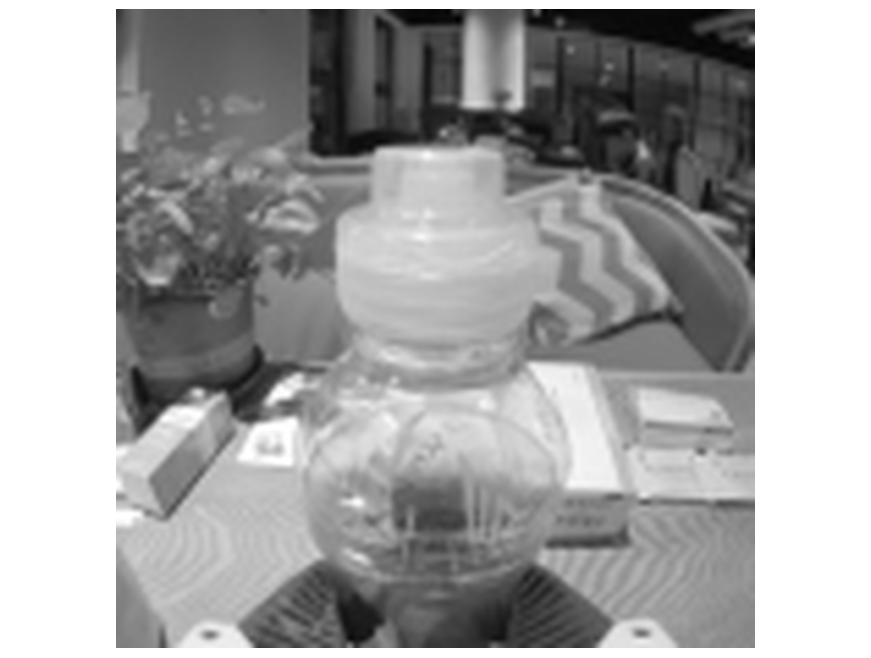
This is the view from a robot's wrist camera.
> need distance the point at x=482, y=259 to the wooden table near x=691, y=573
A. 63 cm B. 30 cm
B
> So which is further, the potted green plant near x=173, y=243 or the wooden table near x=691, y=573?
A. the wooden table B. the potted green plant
B
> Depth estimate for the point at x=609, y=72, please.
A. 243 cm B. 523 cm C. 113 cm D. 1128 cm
B
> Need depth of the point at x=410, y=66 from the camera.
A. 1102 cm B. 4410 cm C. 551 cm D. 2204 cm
C
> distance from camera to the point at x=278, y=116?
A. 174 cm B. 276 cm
B
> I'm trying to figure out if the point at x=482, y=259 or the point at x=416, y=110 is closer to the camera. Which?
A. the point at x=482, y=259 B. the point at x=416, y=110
A
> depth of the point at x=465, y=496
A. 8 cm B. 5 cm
A
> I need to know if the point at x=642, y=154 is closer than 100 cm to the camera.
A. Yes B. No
B
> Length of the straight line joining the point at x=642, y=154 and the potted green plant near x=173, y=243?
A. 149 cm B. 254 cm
B
